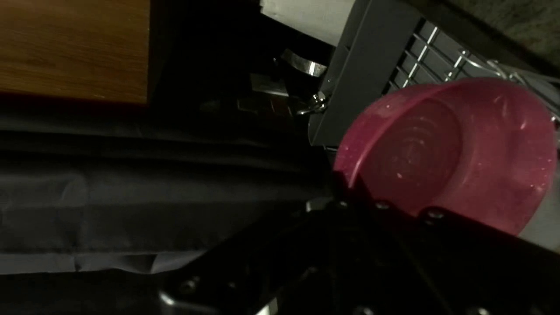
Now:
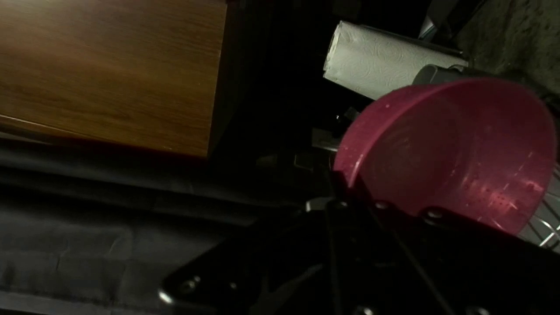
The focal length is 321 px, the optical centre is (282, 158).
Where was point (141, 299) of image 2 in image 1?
[108, 241]
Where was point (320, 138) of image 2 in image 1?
[259, 83]
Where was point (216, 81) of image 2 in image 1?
[148, 16]
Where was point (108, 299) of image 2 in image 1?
[70, 246]
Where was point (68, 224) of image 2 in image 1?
[5, 176]
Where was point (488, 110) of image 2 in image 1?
moved
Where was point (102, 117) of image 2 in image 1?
[12, 64]
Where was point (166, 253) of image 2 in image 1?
[126, 194]
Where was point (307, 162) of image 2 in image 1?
[251, 105]
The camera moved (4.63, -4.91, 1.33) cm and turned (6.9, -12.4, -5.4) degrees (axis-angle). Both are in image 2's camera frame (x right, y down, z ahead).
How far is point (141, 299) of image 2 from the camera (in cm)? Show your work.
Match in image 1: (108, 241)
Lens distortion: small
With the camera's turn undone = (108, 241) rotated by (-6.9, 12.4, 5.4) degrees = (177, 261)
Parallax in y = 261 - 299 = -38 px
Pixels from centre = 261 - 158 = 103 px
Depth = (focal length * move down - pixels from centre * move ahead) / parallax = (321 * (-4.91) - 103 * 1.33) / (-38) = (-1576.11 - 136.99) / (-38) = -1713.1 / (-38) = 45.1 cm
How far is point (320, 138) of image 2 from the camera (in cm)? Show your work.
Match in image 1: (259, 83)
Lens distortion: small
With the camera's turn undone = (259, 83) rotated by (-6.9, 12.4, 5.4) degrees = (334, 124)
Parallax in x = 334 - 320 = 14 px
Pixels from centre = 334 - 282 = 52 px
Depth = (focal length * move right - pixels from centre * move ahead) / parallax = (321 * 4.63 - 52 * 1.33) / 14 = (1486.23 - 69.16) / 14 = 1417.07 / 14 = 101.2 cm
